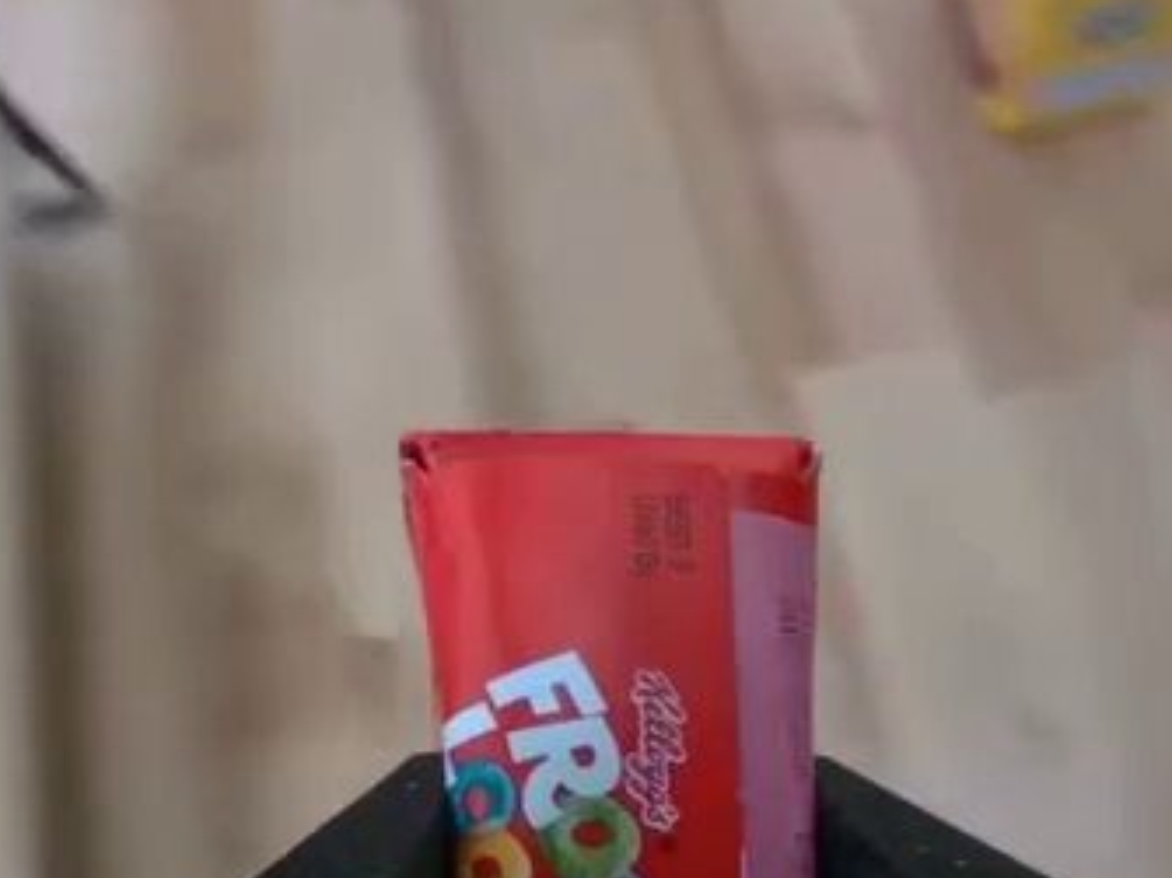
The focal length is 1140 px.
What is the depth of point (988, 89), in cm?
31.4
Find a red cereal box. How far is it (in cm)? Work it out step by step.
Pixel: (617, 543)
Endpoints: (458, 829), (811, 824)
Size in the image = sqrt((811 - 458)^2 + (829 - 824)^2) = 353 px
True size ≈ 2.8 cm
Distance = focal length * true size / size in the image = 1140 * 2.8 / 353 = 9.0 cm
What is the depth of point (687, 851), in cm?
8.5
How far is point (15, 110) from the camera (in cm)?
33.3
